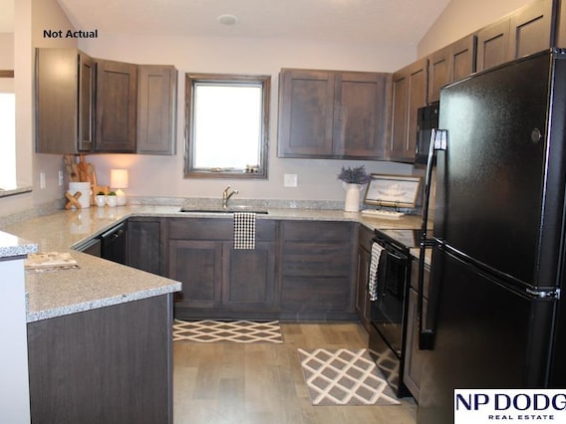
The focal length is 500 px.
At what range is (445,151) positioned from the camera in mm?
2104

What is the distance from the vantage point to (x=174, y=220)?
13.4 feet

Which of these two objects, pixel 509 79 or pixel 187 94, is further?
pixel 187 94

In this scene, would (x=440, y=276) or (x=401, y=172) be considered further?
(x=401, y=172)

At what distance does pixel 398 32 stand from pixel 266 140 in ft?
4.90

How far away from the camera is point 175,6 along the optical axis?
4075 millimetres

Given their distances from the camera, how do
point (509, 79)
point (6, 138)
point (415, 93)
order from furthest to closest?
point (6, 138) > point (415, 93) > point (509, 79)

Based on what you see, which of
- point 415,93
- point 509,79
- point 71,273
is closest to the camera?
point 509,79

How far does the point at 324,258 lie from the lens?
417 centimetres

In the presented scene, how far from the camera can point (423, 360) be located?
8.12 feet

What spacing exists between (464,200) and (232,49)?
319 centimetres

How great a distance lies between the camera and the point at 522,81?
1.56 m

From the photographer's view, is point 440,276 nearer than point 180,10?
Yes

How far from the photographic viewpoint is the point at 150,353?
5.89 ft

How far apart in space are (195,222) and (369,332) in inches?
63.3

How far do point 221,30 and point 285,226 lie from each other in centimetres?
182

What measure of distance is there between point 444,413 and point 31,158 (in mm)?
3157

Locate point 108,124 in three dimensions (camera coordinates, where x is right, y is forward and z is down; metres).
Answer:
(-1.43, 4.09, -0.71)

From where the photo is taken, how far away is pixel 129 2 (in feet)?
13.2

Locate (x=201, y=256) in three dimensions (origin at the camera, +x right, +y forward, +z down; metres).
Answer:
(-0.67, 4.12, 0.36)

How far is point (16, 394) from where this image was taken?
1429mm

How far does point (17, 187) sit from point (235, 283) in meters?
1.78

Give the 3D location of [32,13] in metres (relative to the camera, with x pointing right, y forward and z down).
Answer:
(-1.77, 3.51, -1.40)
